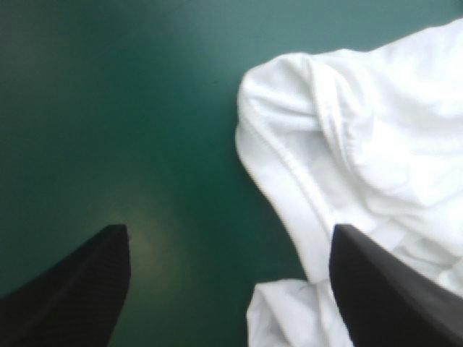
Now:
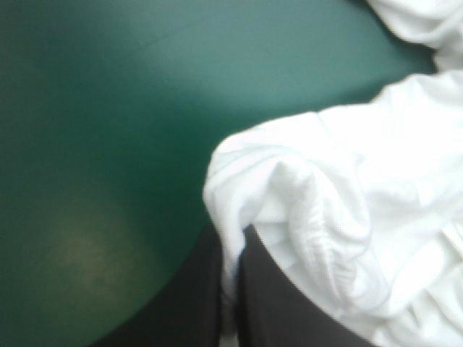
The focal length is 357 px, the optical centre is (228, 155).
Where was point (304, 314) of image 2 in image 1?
on the gripper
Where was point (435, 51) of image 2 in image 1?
out of view
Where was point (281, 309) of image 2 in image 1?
on the gripper
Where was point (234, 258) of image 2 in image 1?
moved
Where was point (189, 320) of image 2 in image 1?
on the gripper
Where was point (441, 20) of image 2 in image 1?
out of view
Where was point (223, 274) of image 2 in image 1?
on the gripper
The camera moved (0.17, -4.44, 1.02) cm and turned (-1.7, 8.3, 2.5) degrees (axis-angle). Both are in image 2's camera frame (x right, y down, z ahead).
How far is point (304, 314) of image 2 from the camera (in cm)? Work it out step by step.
In image 1: it moves with the camera, so can't triangulate
Estimated depth ≈ 6.8 cm
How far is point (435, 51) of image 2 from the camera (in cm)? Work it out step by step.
In image 1: out of view, so can't triangulate
Estimated depth ≈ 18.7 cm
